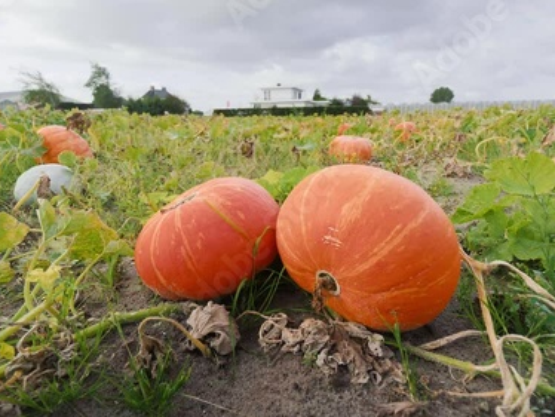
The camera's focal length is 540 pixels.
Q1. how far is it the green vine stem at pixel (77, 336) to the dried brown leaf at pixel (334, 347)
A1. 47.6 centimetres

Q2. Along the viewing direction, how far away is the large orange pumpkin at pixel (370, 247)?
A2. 97.4 centimetres

Q3. Along the viewing direction, how far away is the dried brown leaf at pixel (334, 347)?
A3. 99.2 centimetres

Q4. What's the depth of the green vine stem at pixel (77, 336) in this frame?
A4. 99.4 centimetres

Q5. If you measured straight from pixel (143, 327) to the large orange pumpkin at pixel (370, 247) with a ruler, what would you get?
A5. 47.4 centimetres

Q6. What is the distance between the camera and pixel (527, 312)?
A6. 107.4 centimetres

